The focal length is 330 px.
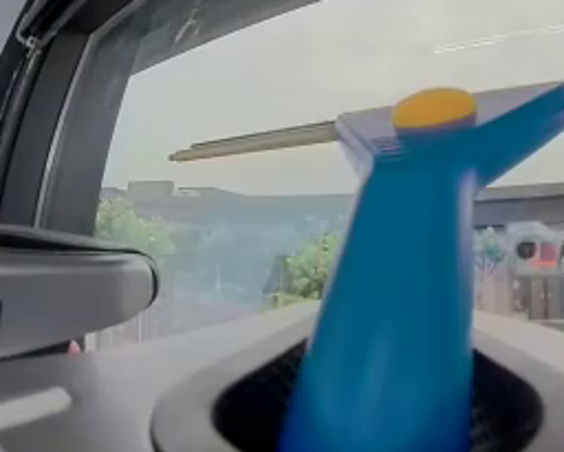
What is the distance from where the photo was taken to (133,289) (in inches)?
5.37

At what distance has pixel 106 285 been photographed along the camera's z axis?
12.8 centimetres

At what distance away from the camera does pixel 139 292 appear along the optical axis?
139 mm

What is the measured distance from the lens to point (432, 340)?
5.7cm
